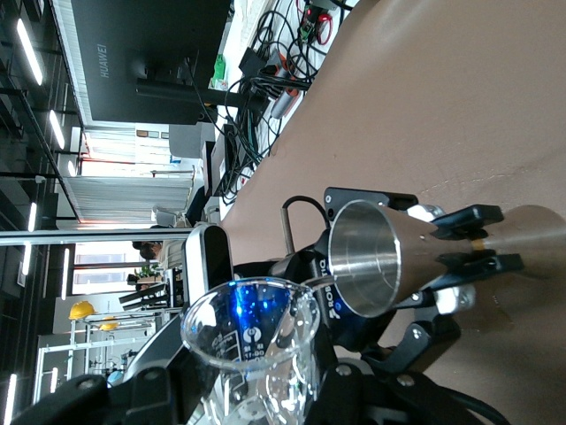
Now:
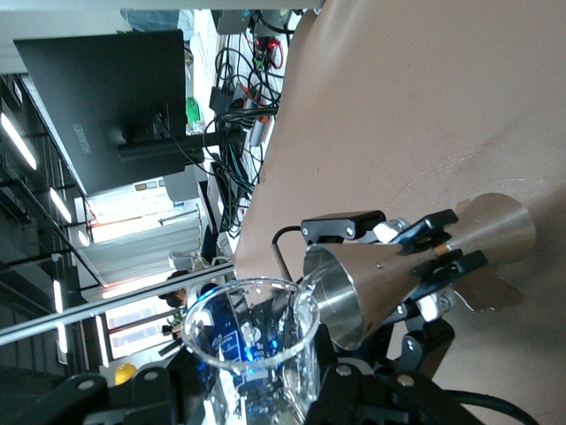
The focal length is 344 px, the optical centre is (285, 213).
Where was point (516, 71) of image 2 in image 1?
out of view
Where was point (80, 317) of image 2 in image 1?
[49, 241]
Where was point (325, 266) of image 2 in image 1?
[357, 228]
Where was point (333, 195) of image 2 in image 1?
[344, 184]
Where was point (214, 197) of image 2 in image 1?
[218, 159]
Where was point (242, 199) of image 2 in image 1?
[246, 168]
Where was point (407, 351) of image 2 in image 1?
[409, 340]
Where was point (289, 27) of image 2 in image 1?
[347, 4]
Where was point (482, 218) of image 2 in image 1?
[522, 226]
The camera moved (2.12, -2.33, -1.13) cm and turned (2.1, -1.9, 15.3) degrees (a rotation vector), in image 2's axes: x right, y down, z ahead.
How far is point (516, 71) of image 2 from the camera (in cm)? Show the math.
In image 1: out of view, so can't triangulate
Depth: about 26.8 cm
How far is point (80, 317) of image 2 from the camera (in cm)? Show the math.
In image 1: (49, 241)
Lens distortion: small
With the camera's turn undone = (49, 241) rotated by (-2.1, 1.9, -15.3) degrees = (81, 312)
Shift in y = 312 - 317 = -5 px, too small to triangulate
Depth: about 126.6 cm
